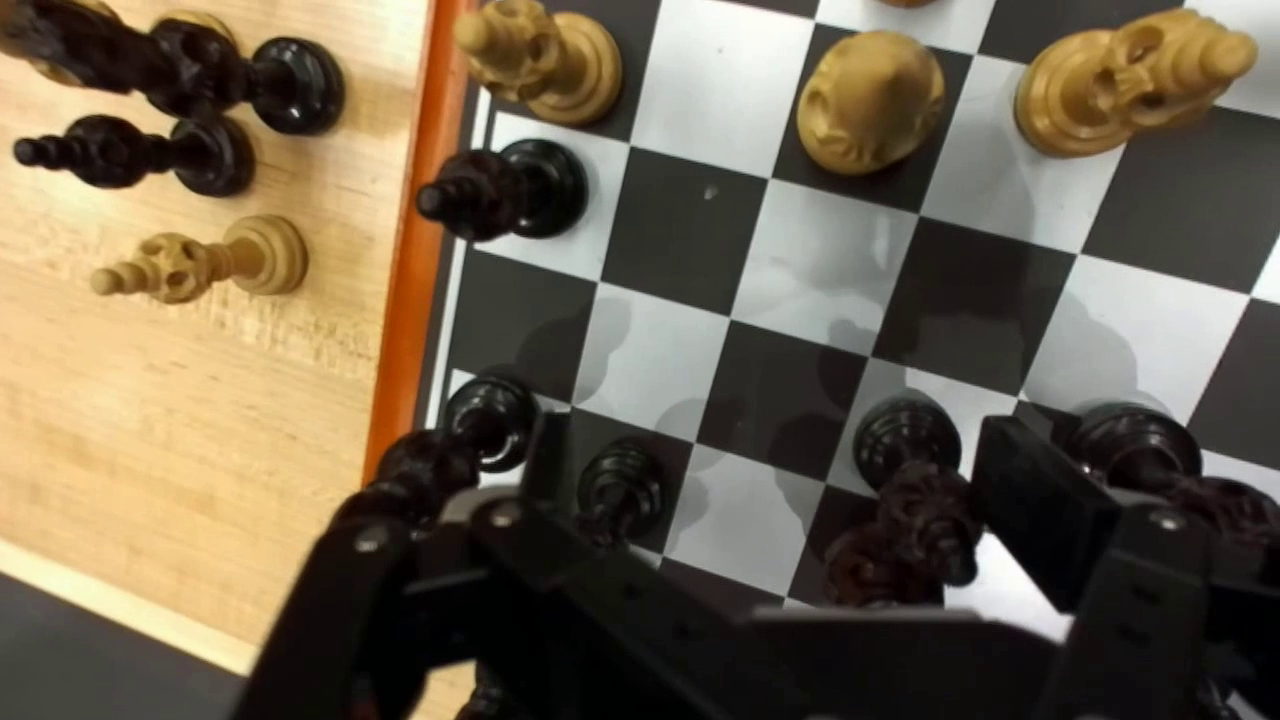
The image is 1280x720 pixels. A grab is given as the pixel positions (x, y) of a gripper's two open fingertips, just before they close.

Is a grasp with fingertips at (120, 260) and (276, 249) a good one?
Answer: Yes

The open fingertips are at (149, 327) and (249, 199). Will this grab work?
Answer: Yes

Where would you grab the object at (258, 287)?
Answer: [[177, 194], [214, 333]]

